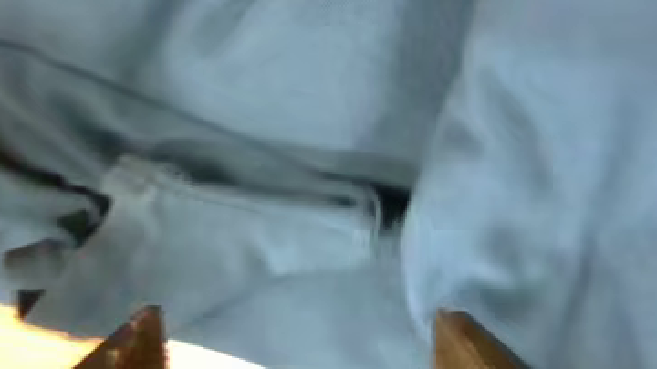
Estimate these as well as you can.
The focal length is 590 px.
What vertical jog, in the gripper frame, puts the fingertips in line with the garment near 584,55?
2 cm up

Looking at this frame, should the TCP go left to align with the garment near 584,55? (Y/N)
N

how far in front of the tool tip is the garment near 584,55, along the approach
about 8 cm

